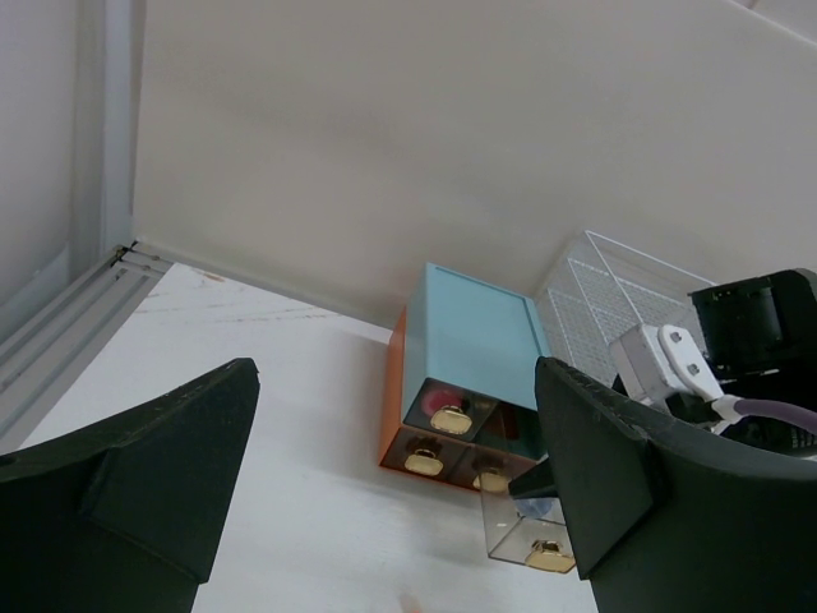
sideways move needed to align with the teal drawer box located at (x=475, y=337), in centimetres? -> right 7.8
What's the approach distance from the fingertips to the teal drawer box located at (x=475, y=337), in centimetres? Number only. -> 25.2
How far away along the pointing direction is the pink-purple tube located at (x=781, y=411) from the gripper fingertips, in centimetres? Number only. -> 3.6
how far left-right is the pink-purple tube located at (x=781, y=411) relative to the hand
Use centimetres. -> right 19.2
